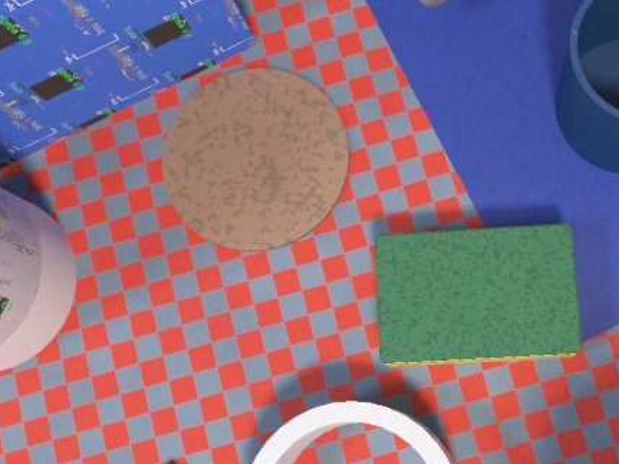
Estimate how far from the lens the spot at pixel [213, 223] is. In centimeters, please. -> 48.6 cm
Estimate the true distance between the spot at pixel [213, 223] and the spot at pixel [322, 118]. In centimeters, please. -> 7.4 cm
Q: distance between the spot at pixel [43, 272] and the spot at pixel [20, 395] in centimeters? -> 7.0 cm
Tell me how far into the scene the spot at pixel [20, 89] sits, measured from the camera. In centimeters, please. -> 44.9 cm
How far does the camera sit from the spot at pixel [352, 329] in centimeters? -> 46.8 cm
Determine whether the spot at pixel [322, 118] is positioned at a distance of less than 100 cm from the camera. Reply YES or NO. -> YES
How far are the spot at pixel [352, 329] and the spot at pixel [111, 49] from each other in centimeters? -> 16.9 cm
